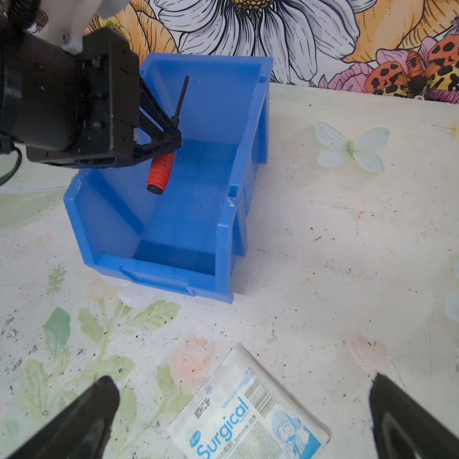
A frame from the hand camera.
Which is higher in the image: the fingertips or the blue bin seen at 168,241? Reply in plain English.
In the image, the blue bin seen at 168,241 appears higher than the fingertips.

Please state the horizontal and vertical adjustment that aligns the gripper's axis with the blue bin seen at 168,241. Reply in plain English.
Aligning the claw with the blue bin seen at 168,241 in the gripper's frame takes 8.9cm to the left and 5.8cm down.

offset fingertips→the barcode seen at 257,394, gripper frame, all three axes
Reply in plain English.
In the end effector's own frame, reaching the barcode seen at 257,394 takes a move of 1.6cm to the right, 14.1cm down and 9.2cm forward.

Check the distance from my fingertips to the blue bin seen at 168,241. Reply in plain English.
The distance from the fingertips to the blue bin seen at 168,241 is 25.0cm.

